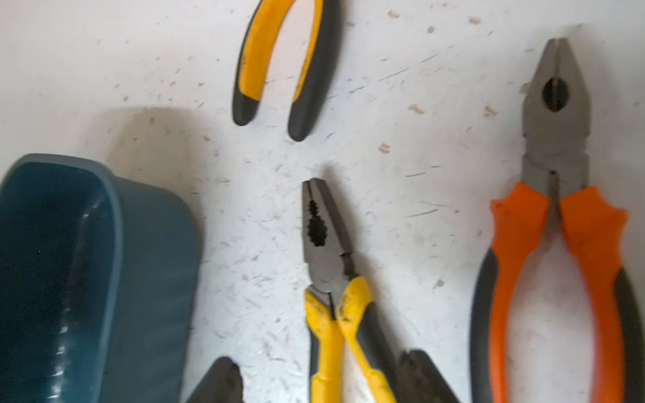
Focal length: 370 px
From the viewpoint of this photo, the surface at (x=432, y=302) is 7 in away.
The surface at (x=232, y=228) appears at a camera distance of 9 in.
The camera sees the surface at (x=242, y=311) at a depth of 9 in.
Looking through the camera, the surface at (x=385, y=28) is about 8 in away.
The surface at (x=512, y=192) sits 6 in from the camera.
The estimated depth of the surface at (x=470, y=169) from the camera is 7 in.
